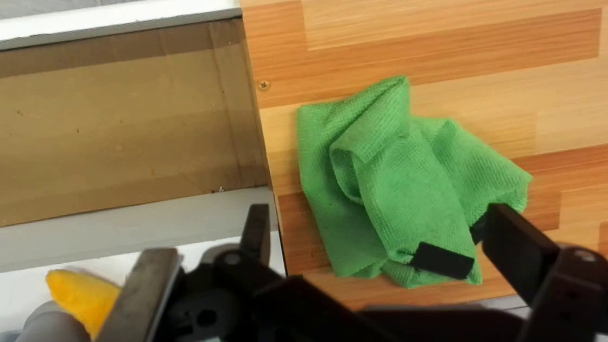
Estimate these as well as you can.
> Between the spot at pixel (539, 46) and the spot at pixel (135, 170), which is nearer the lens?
The spot at pixel (539, 46)
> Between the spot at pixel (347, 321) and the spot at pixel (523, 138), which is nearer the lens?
The spot at pixel (347, 321)
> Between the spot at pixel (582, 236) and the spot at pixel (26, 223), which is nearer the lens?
The spot at pixel (582, 236)
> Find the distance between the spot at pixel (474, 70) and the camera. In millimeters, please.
242 millimetres
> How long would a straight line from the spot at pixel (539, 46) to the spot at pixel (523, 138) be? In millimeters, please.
56 millimetres
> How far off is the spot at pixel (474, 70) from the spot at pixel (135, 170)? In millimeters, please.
296 millimetres
